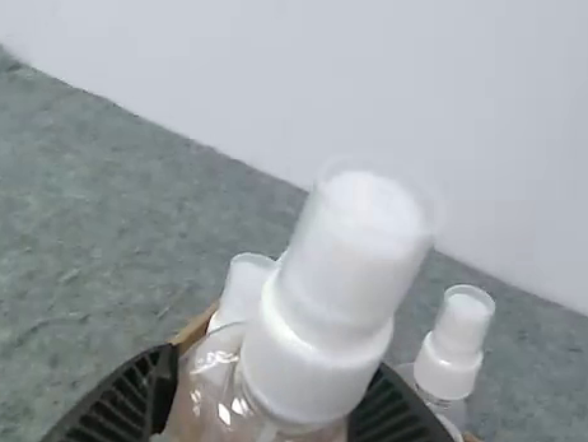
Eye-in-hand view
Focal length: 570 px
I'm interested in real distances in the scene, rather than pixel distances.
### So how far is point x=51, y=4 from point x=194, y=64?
Close to 15.7cm.

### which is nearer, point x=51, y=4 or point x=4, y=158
Point x=4, y=158.

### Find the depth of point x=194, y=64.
I'd say 54.9cm.

